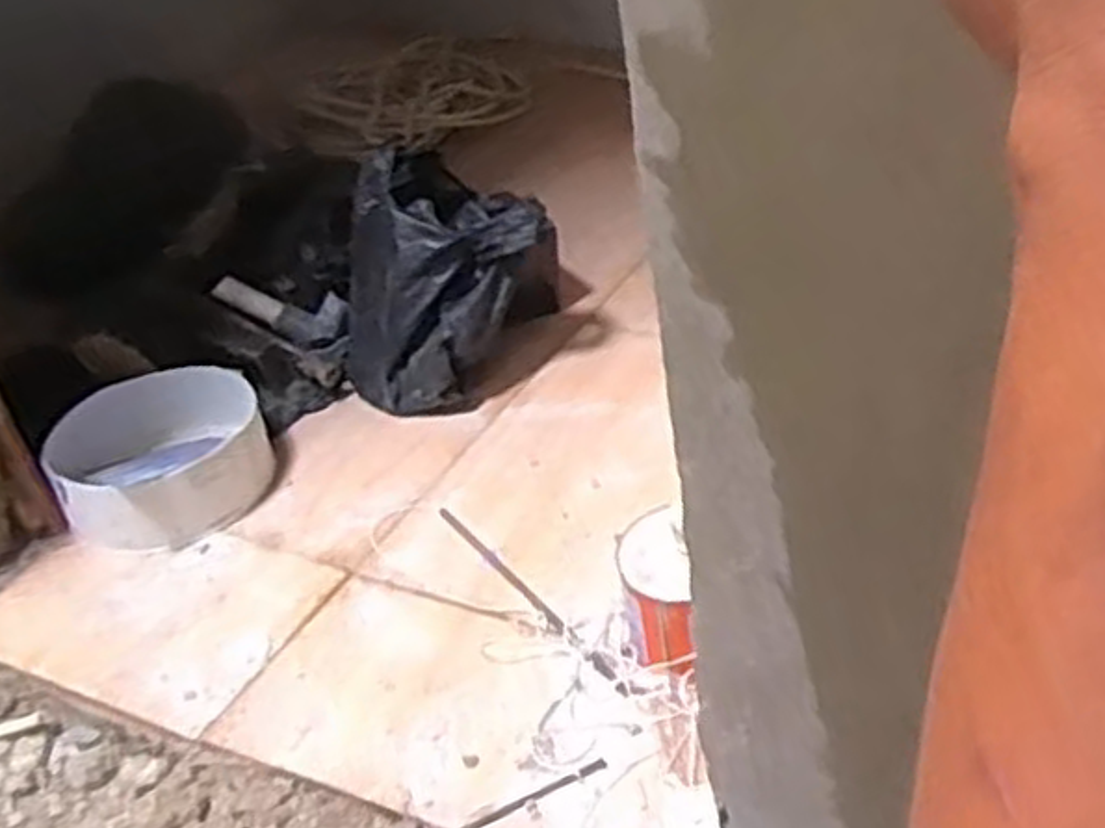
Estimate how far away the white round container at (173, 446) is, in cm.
103.0
